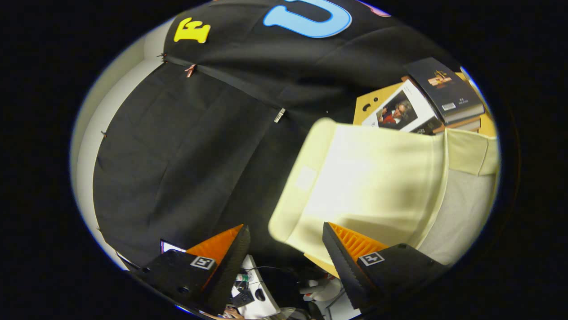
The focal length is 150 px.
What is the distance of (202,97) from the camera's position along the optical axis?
30.38 inches

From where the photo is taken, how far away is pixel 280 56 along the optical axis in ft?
1.812

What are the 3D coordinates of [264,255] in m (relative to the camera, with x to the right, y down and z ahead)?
(-0.128, 0.692, 0.747)

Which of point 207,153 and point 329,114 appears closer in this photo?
point 207,153

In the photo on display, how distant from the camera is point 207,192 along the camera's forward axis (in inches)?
28.16

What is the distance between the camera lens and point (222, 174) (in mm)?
765

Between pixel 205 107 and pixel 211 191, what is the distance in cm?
58.1

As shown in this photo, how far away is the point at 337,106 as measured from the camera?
0.772 meters

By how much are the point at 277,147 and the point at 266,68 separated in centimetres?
54.6

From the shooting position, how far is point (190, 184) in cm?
68.7

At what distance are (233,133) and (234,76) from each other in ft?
1.460

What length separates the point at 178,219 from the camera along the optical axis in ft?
2.009

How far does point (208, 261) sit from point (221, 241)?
0.037 meters

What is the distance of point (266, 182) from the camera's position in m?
0.841

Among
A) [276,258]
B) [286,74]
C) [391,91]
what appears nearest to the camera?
[391,91]

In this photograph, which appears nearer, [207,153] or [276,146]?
[207,153]

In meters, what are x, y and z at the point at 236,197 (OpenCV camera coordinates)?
(-0.268, 0.237, 0.771)
